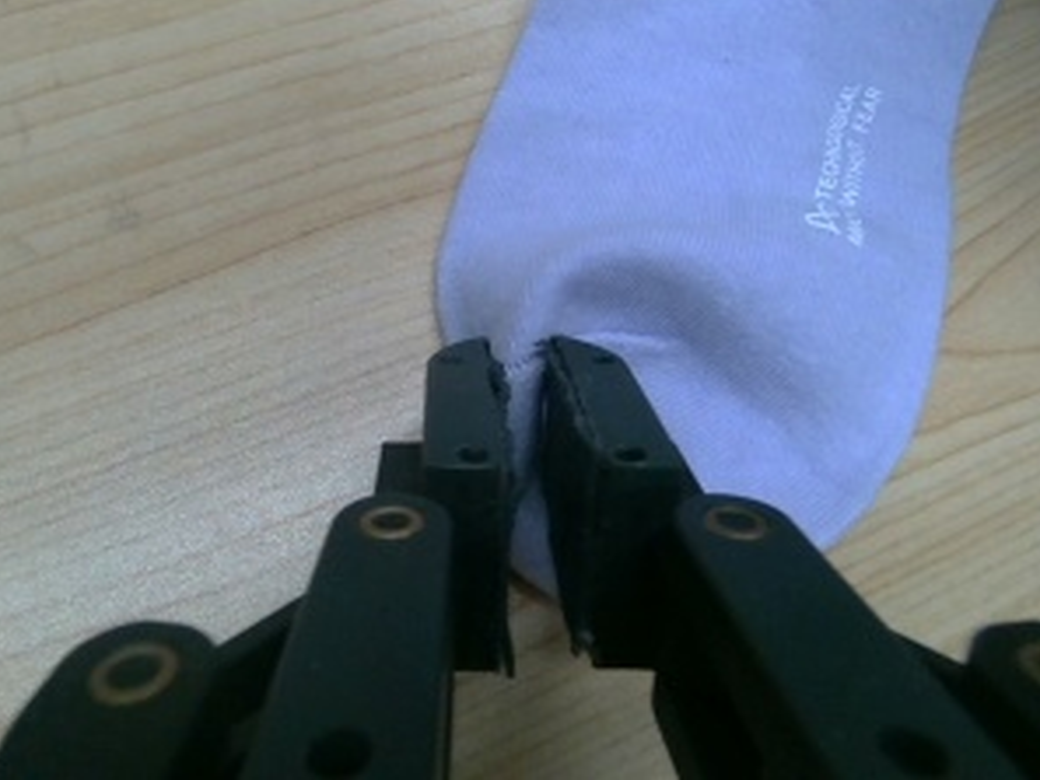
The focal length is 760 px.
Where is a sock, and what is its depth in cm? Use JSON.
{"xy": [702, 225], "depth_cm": 10.8}
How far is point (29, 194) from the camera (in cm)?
12.4
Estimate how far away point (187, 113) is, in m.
0.132
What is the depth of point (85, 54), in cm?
13.6
